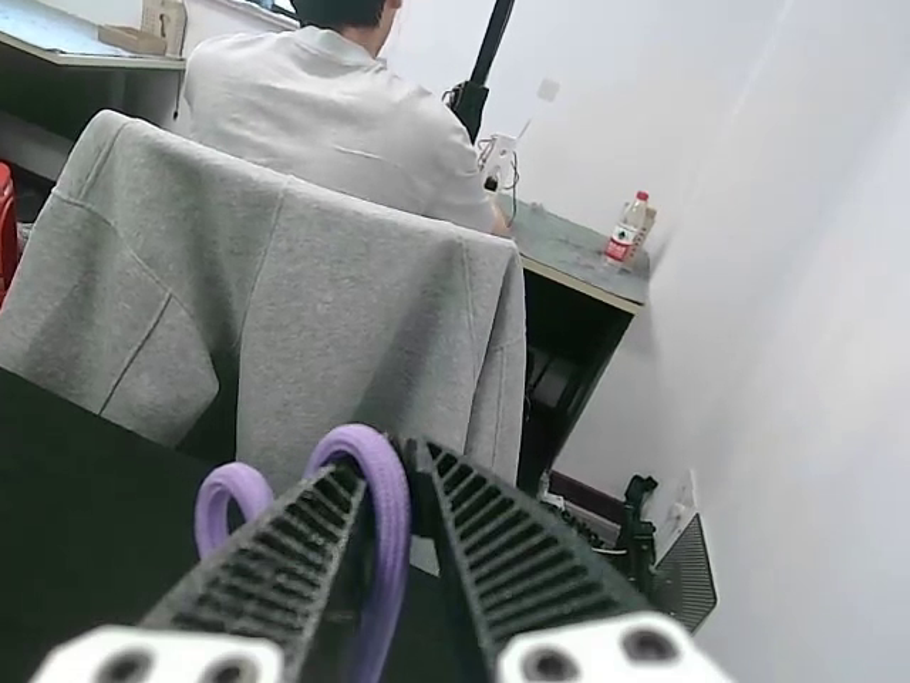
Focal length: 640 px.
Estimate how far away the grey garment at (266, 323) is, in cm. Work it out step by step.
Actual size ~ 56.5 cm
Endpoints: (29, 247), (522, 407)
Size in pixels = sqrt((522 - 29)**2 + (407 - 247)**2) = 518 px
Depth = focal length * actual size / size in pixels = 640 * 56.5 / 518 = 69.8 cm
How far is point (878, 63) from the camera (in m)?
1.36
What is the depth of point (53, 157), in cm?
227.8
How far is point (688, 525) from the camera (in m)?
1.47
